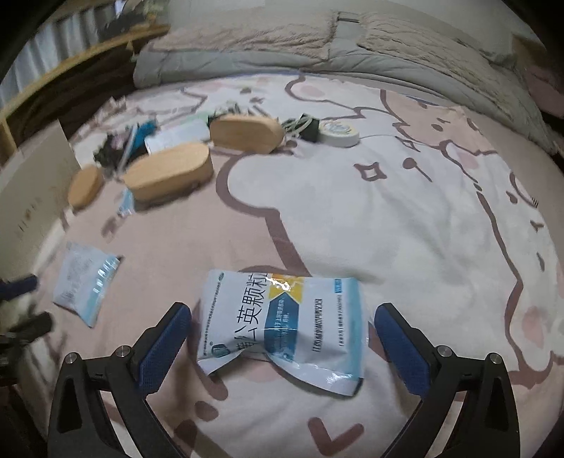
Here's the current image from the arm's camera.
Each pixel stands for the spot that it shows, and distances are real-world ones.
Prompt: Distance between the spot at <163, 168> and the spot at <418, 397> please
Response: Roughly 25.6 cm.

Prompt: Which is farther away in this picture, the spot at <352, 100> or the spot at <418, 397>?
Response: It would be the spot at <352, 100>.

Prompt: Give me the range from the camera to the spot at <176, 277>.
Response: Its depth is about 13.2 cm.

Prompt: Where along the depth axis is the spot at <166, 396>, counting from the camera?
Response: Looks like 8.5 cm.

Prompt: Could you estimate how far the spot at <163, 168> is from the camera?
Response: Depth: 17.0 cm.

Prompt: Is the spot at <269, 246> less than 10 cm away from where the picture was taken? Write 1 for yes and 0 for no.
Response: 0

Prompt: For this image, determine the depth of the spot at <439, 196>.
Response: The depth is 16.3 cm.

